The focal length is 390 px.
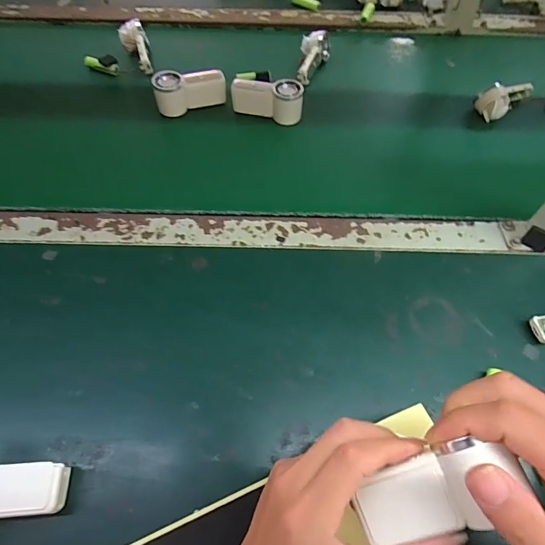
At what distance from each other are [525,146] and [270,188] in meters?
0.369

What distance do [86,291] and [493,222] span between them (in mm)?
443

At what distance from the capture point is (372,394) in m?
0.345

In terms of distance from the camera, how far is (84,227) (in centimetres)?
42.7

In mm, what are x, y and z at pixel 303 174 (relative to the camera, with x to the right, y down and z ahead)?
(51, -161, 646)

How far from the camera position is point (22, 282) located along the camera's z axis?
38.9cm

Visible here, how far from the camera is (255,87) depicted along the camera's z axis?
1.683 feet

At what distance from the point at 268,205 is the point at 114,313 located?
348 mm

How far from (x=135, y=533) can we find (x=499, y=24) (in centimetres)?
86.1

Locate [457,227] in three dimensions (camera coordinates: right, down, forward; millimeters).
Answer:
(208, -51, 440)

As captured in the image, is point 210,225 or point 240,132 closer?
point 210,225

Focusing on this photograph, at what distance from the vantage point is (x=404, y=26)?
0.658 metres

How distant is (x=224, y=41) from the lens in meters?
0.653

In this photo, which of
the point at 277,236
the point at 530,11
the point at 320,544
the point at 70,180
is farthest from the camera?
the point at 530,11

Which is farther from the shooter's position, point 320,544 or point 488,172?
point 488,172

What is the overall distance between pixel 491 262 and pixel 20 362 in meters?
0.471

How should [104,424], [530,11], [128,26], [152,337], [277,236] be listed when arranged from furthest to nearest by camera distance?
[530,11] > [128,26] > [277,236] > [152,337] > [104,424]

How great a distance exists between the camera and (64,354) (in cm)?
35.3

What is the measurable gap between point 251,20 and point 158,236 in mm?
462

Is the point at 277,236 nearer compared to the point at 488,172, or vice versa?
the point at 277,236

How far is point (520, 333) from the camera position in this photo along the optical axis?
0.376 metres

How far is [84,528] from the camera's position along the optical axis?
293 millimetres

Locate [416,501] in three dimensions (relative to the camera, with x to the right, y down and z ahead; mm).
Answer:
(80, 127, 216)
